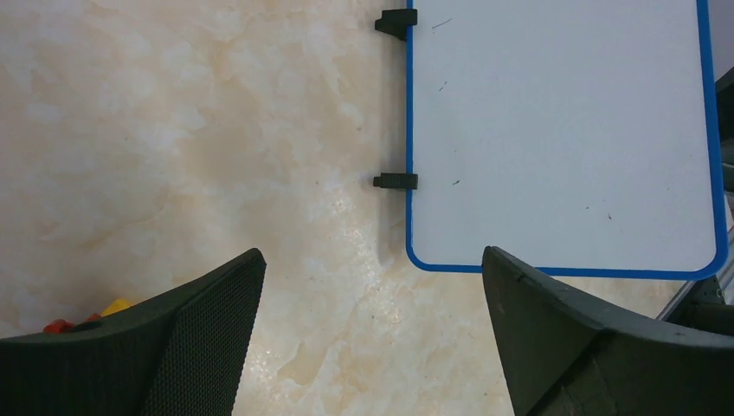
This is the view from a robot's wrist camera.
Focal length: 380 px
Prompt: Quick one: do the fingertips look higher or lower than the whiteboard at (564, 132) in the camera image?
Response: lower

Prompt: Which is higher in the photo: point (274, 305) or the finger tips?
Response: the finger tips

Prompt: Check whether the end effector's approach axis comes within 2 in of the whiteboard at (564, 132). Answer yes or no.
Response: no

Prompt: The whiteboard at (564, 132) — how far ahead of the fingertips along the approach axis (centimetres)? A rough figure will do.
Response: 14 cm

